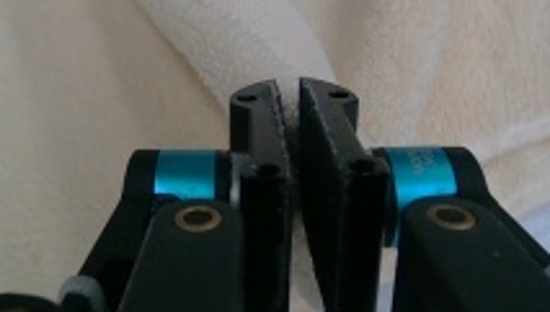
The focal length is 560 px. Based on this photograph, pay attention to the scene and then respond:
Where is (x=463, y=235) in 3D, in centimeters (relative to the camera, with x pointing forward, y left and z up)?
(6.9, -2.2, -0.9)

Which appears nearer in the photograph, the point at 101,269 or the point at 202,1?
the point at 101,269

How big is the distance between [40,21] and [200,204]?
143 millimetres

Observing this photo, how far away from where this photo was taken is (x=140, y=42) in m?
0.183

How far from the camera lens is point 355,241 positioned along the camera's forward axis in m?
0.083

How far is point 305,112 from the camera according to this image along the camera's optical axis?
0.109 metres

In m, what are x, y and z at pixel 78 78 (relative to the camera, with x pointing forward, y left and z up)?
(0.175, 0.063, 0.025)

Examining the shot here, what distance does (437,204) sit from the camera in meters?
0.075

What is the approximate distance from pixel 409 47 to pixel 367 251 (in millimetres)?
108

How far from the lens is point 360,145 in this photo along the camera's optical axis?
0.286ft

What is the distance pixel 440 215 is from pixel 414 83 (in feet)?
0.348

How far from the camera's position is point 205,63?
0.164 m

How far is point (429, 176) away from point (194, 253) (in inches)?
1.50

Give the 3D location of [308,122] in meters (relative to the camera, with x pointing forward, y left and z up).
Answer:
(0.105, -0.006, 0.006)

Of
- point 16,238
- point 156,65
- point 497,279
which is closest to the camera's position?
point 497,279

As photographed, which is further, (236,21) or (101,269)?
(236,21)

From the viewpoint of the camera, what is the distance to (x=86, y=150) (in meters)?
0.163

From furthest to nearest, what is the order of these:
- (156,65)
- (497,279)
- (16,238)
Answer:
(156,65), (16,238), (497,279)

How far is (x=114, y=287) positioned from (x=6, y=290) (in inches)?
3.48

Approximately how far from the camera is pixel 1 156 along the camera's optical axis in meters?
0.161

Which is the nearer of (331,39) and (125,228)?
(125,228)

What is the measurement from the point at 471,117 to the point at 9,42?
0.499 feet

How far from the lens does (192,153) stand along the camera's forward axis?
90mm
